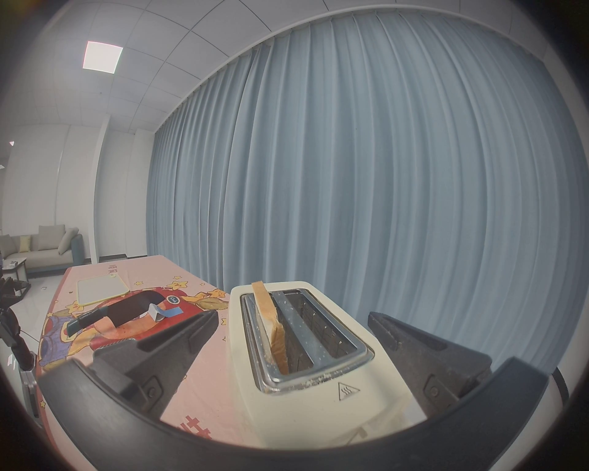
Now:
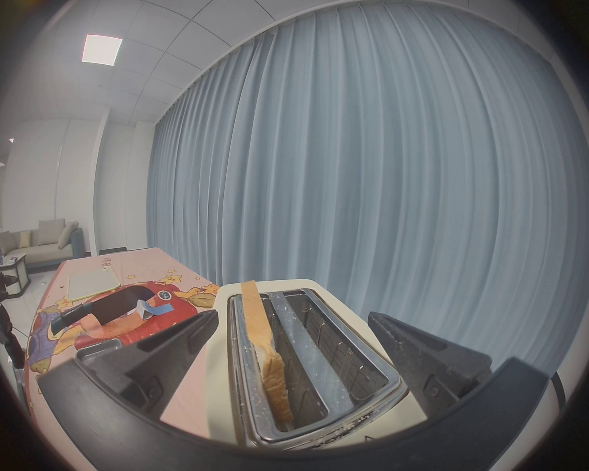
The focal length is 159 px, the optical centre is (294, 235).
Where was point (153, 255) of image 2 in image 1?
[158, 262]
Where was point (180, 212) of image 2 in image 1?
[180, 219]
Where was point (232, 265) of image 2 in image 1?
[233, 271]
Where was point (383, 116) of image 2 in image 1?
[375, 127]
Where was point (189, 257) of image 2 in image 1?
[190, 263]
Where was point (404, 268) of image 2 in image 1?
[397, 271]
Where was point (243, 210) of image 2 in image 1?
[243, 218]
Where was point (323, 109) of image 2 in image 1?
[318, 121]
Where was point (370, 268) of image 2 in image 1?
[364, 271]
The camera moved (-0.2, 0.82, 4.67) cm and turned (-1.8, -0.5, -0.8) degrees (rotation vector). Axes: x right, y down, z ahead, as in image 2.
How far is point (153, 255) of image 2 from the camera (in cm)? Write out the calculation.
In image 1: (158, 262)
Lens distortion: too large to triangulate
Estimated depth ≈ 64.3 cm
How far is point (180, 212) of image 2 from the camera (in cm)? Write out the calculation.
In image 1: (180, 219)
Lens distortion: too large to triangulate
Estimated depth ≈ 164.9 cm
